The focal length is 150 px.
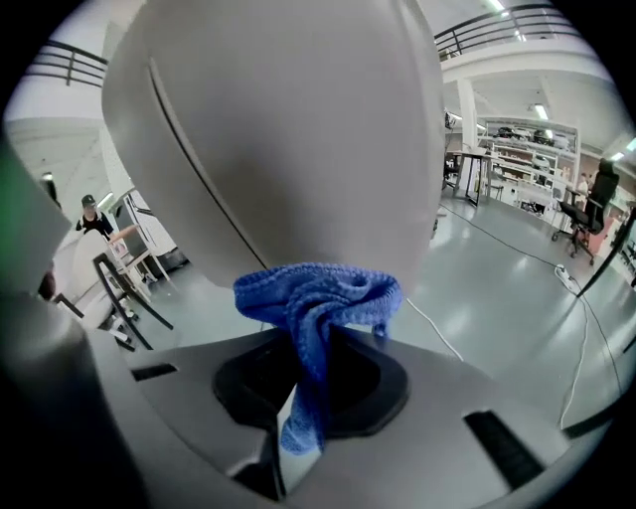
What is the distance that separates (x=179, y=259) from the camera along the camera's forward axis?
1321mm
